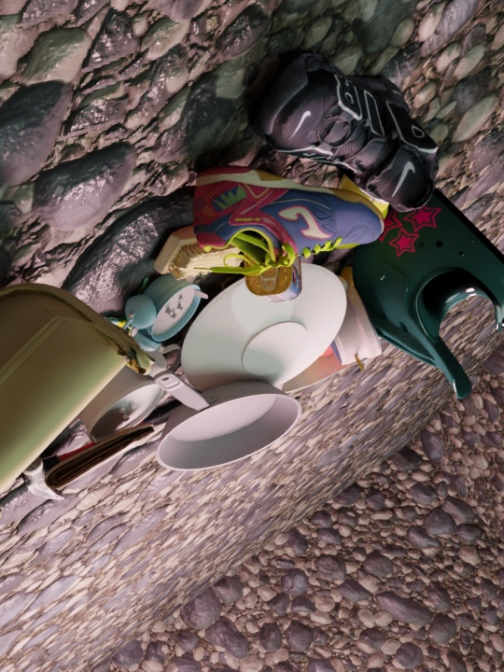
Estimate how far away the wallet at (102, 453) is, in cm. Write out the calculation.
Edges: (46, 484), (154, 423)
Real size ≈ 14.6 cm
Apparent size = √((154 − 46)² + (484 − 423)²) = 124 px
Focal length ≈ 860 px
Distance from the camera = focal length × real size / apparent size = 860 × 14.6 / 124 = 101.3 cm
